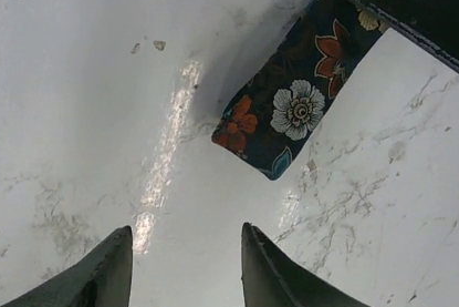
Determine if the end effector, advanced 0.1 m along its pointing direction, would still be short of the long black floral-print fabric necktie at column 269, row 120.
Nope
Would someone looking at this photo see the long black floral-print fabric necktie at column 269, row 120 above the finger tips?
Yep
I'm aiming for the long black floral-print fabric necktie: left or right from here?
Right
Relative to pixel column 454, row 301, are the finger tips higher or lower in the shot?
Higher
